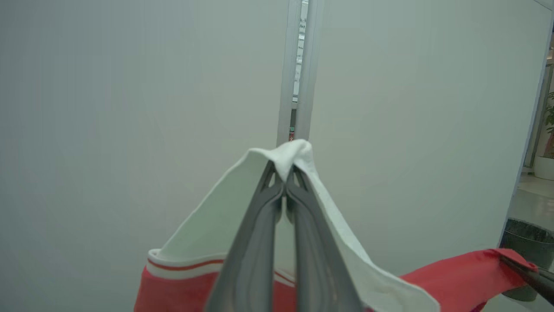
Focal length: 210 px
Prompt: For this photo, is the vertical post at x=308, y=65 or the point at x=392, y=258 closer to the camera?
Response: Looks like the vertical post at x=308, y=65.

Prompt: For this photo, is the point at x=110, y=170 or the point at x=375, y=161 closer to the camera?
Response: Looks like the point at x=110, y=170.

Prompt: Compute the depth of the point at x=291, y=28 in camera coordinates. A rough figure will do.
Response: It's 493mm away.

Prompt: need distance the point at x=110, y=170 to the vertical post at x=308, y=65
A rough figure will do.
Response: Approximately 502mm.

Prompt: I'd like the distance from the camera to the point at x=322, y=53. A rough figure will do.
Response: That's 520mm.

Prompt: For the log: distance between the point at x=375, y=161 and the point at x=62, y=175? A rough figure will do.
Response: Best guess: 743mm.

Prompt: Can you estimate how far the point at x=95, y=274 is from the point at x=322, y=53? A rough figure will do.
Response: Somewhere around 737mm.

